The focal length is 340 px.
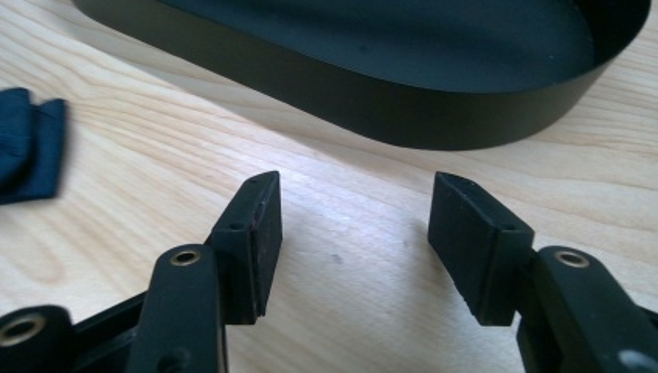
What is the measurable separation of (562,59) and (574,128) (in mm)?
35

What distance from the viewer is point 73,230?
113mm

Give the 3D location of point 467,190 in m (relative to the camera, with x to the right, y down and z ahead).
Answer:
(0.034, 0.001, 0.083)

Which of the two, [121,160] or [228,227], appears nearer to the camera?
[228,227]

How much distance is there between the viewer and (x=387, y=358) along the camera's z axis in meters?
0.094

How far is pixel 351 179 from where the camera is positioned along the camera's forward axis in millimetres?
122

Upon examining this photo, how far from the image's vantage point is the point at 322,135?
0.434 feet

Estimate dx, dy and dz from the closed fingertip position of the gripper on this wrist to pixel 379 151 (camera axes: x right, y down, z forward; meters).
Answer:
(0.011, -0.020, 0.016)

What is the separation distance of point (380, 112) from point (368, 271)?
53 mm

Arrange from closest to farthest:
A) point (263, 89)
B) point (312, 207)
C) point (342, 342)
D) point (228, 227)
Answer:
point (228, 227)
point (342, 342)
point (312, 207)
point (263, 89)

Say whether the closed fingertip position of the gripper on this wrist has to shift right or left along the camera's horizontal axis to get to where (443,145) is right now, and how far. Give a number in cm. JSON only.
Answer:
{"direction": "right", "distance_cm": 3.4}

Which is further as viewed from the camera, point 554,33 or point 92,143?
point 554,33

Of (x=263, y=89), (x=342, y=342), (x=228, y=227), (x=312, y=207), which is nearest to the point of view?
(x=228, y=227)

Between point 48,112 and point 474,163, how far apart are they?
0.168m

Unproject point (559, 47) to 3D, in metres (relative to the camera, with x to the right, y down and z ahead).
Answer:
(0.104, -0.063, 0.151)

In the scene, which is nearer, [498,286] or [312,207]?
[498,286]

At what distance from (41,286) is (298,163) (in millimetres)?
90

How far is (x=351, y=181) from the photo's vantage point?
0.122 metres

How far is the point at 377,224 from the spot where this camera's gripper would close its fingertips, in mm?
10

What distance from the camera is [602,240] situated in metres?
0.111

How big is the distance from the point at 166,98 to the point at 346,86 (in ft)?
0.266

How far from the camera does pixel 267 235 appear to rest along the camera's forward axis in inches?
3.14

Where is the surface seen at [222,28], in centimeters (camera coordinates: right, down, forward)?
(-3.8, -5.7, 12.1)

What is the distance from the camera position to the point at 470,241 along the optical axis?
76 mm

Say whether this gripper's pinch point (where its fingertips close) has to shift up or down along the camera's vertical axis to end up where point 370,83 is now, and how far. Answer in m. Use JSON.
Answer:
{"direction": "up", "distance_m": 0.039}

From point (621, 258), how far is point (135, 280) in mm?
155

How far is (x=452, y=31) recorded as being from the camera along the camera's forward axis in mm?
157
